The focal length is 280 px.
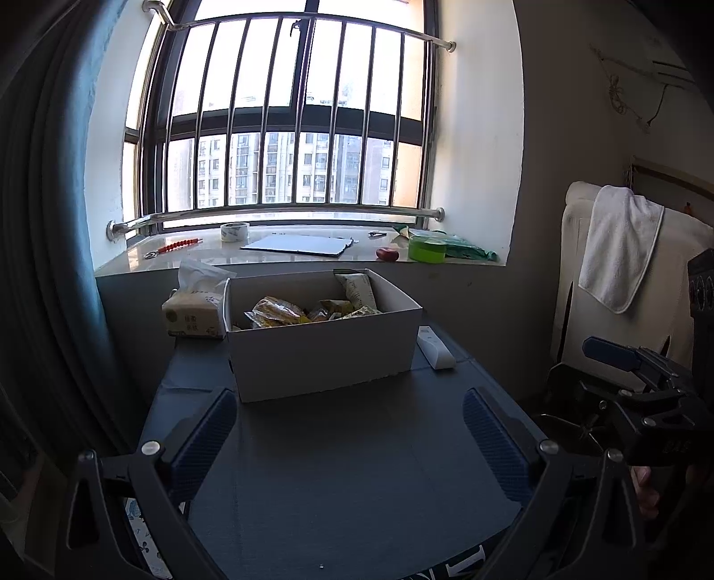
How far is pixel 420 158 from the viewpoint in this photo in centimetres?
103.9

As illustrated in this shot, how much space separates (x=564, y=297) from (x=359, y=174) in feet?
2.761

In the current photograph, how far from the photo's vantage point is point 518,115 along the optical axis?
56.5 cm

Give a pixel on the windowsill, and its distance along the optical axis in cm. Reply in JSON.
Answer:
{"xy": [214, 257], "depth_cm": 61.2}

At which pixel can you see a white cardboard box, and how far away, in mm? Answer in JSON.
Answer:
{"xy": [321, 353], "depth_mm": 371}

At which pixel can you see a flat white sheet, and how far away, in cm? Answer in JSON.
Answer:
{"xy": [297, 246], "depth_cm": 71.3}

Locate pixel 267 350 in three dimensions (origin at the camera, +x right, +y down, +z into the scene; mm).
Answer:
(-108, 52, 338)

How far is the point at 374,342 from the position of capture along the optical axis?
0.399 metres

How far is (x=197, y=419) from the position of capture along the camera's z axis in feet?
0.271

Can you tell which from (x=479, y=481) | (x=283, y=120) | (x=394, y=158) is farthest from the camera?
(x=394, y=158)

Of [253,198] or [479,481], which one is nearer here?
[479,481]

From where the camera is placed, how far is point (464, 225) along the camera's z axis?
3.131ft

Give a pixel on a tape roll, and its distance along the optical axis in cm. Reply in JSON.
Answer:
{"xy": [234, 232], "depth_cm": 77.4}

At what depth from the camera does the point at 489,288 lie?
30.43 inches

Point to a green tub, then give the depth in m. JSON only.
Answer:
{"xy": [427, 250], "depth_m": 0.665}

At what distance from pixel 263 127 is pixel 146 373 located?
89.4cm

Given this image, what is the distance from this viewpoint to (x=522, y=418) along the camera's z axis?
1.142 ft

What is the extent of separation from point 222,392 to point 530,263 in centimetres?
95.1

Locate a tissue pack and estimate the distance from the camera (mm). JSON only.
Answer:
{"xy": [194, 315], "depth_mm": 469}

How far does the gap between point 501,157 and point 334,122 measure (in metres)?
0.605

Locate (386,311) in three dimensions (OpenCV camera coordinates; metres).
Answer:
(0.064, 0.004, 0.511)

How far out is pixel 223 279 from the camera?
0.529 metres

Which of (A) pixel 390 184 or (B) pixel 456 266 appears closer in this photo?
(B) pixel 456 266
